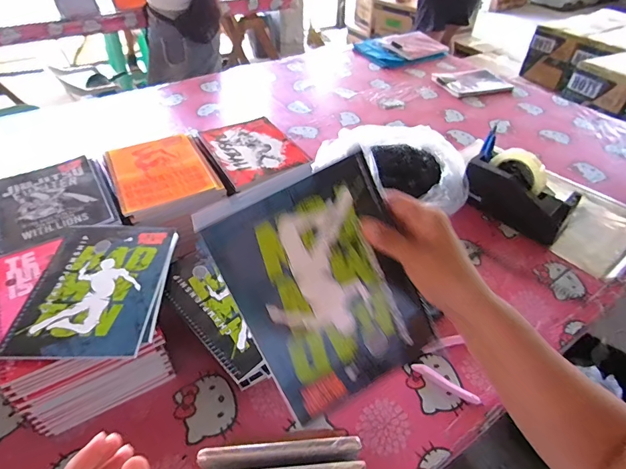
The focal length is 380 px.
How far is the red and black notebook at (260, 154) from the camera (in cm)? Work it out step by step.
Endpoints: (197, 136), (309, 160)
True span ≈ 22.0 cm
Span in pixels = √((309 − 197)² + (160 − 136)²) = 115 px
Depth = focal length × true span ÷ span in pixels = 380 × 22.0 ÷ 115 = 72.7 cm
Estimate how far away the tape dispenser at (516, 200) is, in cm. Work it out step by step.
Endpoints: (466, 166), (576, 207)
True span ≈ 22.4 cm
Span in pixels = √((576 − 466)² + (207 − 166)²) = 117 px
Depth = focal length × true span ÷ span in pixels = 380 × 22.4 ÷ 117 = 72.8 cm
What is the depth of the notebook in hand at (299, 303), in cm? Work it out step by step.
Endpoints: (271, 178), (377, 378)
True span ≈ 19.0 cm
Span in pixels = √((377 − 271)² + (378 − 178)²) = 226 px
Depth = focal length × true span ÷ span in pixels = 380 × 19.0 ÷ 226 = 31.9 cm
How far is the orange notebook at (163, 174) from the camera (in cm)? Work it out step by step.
Endpoints: (113, 185), (204, 158)
True span ≈ 16.9 cm
Span in pixels = √((204 − 113)² + (185 − 158)²) = 95 px
Depth = focal length × true span ÷ span in pixels = 380 × 16.9 ÷ 95 = 67.6 cm
